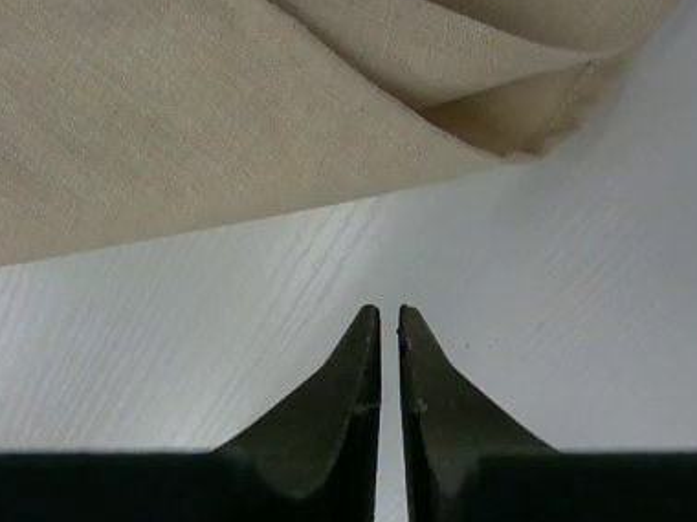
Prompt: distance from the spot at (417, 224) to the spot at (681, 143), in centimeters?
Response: 8.3 cm.

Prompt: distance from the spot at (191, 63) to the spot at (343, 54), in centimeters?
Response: 4.6 cm.

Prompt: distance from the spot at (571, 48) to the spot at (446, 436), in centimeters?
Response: 15.0 cm.

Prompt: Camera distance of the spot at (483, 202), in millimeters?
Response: 221 mm.

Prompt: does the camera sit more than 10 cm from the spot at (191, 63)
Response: Yes.

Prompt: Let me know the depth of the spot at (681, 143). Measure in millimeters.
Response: 204 mm.

